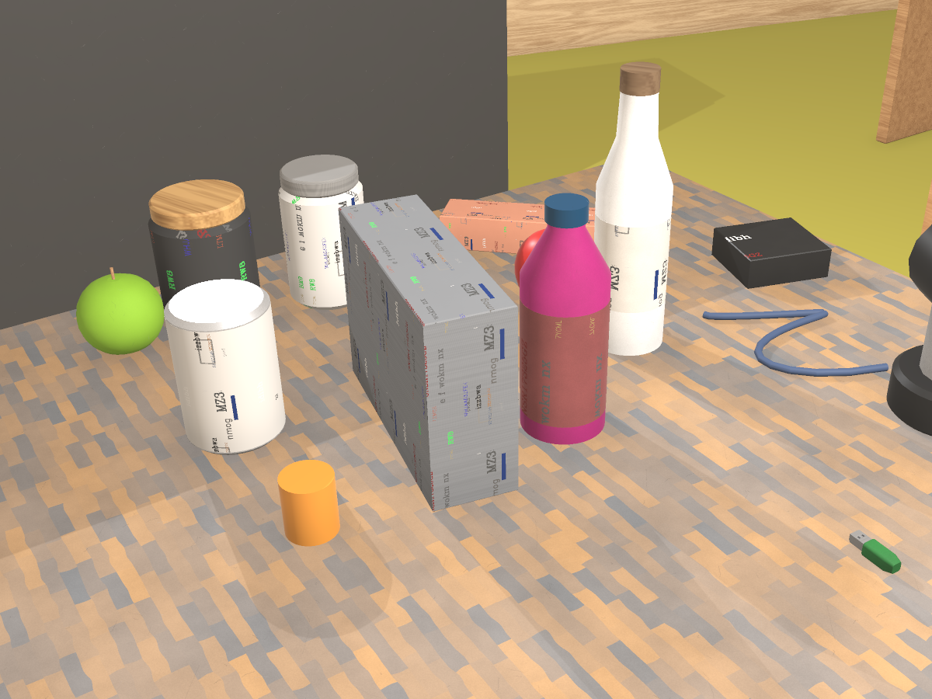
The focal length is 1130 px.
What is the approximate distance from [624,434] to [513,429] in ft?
0.39

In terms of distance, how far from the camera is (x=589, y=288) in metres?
0.76

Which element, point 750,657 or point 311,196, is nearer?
point 750,657

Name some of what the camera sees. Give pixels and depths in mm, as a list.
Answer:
- box (432, 349): 694 mm
- cylinder (309, 502): 712 mm

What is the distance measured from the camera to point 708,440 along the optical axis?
0.82 m

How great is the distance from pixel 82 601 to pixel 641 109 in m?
0.52

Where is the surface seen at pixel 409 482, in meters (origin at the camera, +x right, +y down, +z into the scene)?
(-0.039, 0.093, 0.785)

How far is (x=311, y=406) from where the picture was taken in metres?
0.87

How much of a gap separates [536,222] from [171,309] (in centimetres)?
41.1

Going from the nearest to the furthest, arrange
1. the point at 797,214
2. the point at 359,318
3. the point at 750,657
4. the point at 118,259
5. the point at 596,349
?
the point at 750,657
the point at 596,349
the point at 359,318
the point at 118,259
the point at 797,214

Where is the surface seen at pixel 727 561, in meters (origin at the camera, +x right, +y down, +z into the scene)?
(0.164, 0.133, 0.706)

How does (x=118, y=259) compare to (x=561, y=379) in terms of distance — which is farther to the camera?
(x=118, y=259)

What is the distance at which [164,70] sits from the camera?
1.27 meters

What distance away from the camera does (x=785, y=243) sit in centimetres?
103.5

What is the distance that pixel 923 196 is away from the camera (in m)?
2.83

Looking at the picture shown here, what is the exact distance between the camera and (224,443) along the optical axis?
810mm

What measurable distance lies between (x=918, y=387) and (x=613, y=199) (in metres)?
0.26

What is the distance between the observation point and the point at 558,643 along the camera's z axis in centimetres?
65.0
